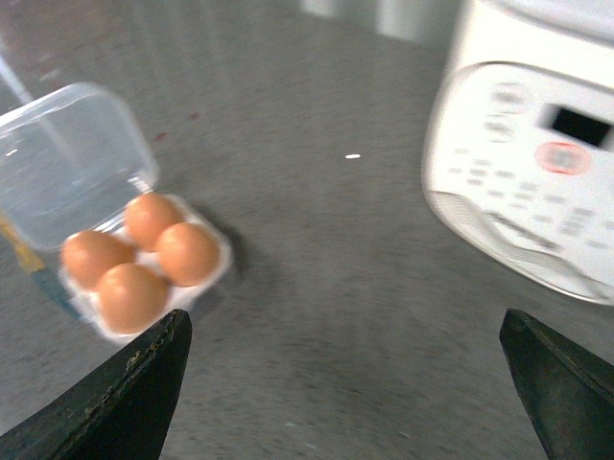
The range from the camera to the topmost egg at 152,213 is 27.7 cm.
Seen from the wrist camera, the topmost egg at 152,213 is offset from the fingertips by 12.2 cm to the left.
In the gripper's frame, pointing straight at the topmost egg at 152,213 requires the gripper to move down.
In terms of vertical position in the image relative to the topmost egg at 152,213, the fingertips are further down.
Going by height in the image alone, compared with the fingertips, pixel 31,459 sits lower.
